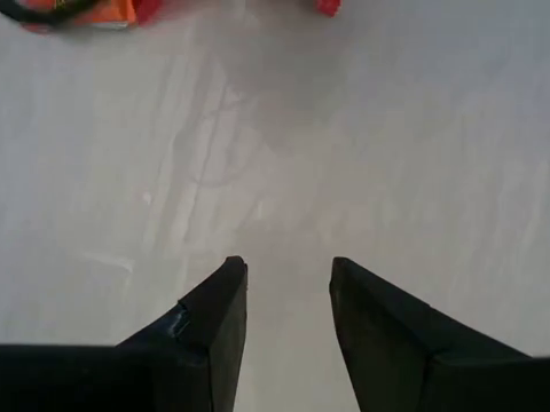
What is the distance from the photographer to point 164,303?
9.39 inches

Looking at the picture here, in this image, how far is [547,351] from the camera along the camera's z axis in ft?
0.826

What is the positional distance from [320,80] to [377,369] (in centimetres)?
21.8

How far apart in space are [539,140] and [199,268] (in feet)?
0.796

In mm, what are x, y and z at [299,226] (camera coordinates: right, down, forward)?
(16, 13, 248)

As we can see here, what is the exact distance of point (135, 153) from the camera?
0.805 feet

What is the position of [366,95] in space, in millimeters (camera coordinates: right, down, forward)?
(61, -75, 258)

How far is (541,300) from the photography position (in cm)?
25.4

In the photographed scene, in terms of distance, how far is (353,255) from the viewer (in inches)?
9.80

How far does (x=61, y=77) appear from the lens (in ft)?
0.808

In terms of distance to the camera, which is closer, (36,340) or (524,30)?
(36,340)

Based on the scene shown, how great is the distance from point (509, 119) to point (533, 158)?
30 millimetres

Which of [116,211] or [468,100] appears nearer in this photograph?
[116,211]

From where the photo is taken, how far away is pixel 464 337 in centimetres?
6.3

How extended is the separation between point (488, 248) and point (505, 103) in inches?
3.91

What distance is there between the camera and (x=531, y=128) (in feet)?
0.864

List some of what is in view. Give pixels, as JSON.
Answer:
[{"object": "orange packet", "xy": [102, 12]}]
